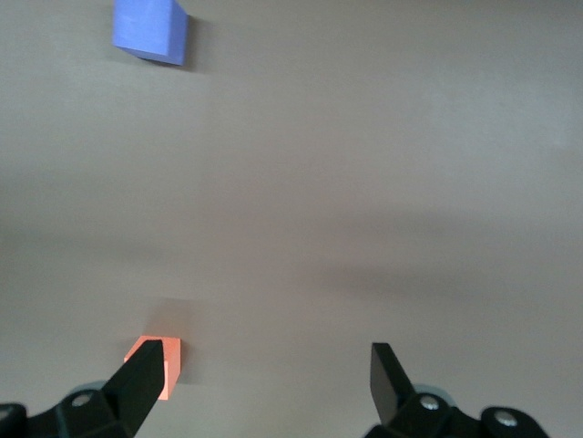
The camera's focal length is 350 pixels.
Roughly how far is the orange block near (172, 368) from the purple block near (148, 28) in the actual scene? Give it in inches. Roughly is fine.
17
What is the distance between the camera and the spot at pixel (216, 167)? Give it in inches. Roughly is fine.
19
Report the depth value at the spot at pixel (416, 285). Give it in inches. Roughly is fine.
21
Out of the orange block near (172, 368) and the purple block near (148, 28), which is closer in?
purple block
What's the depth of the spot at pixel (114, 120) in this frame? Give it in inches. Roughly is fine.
18
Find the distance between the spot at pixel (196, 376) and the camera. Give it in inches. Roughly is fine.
22
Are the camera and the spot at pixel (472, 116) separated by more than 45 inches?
No.
